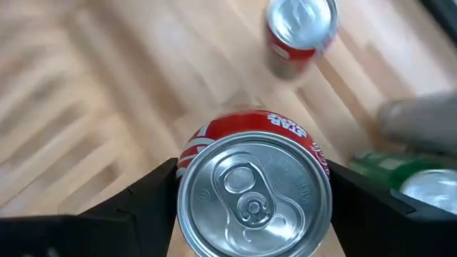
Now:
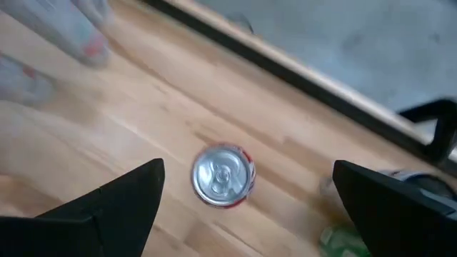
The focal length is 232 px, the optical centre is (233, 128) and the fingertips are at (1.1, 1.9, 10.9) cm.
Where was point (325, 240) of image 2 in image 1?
[361, 155]
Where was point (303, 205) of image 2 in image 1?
[352, 118]
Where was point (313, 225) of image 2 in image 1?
[352, 143]
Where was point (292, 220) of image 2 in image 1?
[333, 127]
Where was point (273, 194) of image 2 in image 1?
[326, 95]
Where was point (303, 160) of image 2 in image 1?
[377, 77]
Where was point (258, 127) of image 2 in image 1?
[344, 22]
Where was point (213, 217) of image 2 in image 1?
[258, 93]
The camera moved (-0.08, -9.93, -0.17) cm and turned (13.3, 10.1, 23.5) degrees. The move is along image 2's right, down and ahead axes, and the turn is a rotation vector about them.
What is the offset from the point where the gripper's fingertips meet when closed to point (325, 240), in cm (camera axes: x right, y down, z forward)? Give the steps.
Match in image 1: (361, 155)
Lens distortion: small
Corrected for the turn = (361, 155) rotated by (-13.3, -10.1, -23.5) degrees = (326, 162)
Parallax in y = 162 - 240 = -78 px
Pixels from centre = 162 - 128 = 34 px
Depth = (focal length * move down - pixels from centre * move ahead) / parallax = (232 * (-9.93) - 34 * (-0.17)) / (-78) = (-2303.76 - (-5.78)) / (-78) = -2297.98 / (-78) = 29.5 cm
Right of the camera ~ 11.8 cm
Down from the camera ~ 14.3 cm
Offset = (right, down, depth) - fingertips = (11.8, 14.3, 29.5) - (1.1, 1.9, 10.9) = (10.7, 12.4, 18.6) cm
Between the fingers? no
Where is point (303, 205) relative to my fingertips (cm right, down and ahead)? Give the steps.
Match in image 1: (352, 118)
Lens distortion: small
Corrected for the turn = (352, 118) rotated by (-13.3, -10.1, -23.5) degrees = (303, 134)
Parallax in y = 134 - 205 = -71 px
Pixels from centre = 134 - 128 = 6 px
Depth = (focal length * move down - pixels from centre * move ahead) / parallax = (232 * (-9.93) - 6 * (-0.17)) / (-71) = (-2303.76 - (-1.02)) / (-71) = -2302.74 / (-71) = 32.4 cm
Right of the camera = (x - centre x) * depth / focal length = (303 - 233) * 32.4 / 232 = 9.8 cm
Down from the camera = (y - centre y) * depth / focal length = (205 - 128) * 32.4 / 232 = 10.8 cm
Offset = (right, down, depth) - fingertips = (9.8, 10.8, 32.4) - (1.1, 1.9, 10.9) = (8.7, 8.9, 21.5) cm
Between the fingers? no
